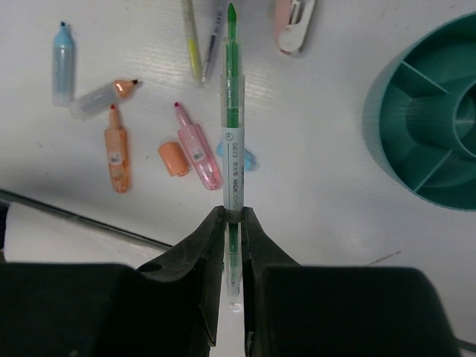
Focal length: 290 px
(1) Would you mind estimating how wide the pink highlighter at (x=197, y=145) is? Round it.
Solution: 3 centimetres, roughly.
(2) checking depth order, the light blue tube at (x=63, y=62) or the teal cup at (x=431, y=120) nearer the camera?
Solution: Going with the teal cup.
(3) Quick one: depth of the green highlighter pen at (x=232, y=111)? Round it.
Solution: The depth is 12 centimetres.
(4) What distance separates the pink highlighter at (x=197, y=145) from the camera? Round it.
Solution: Its depth is about 35 centimetres.
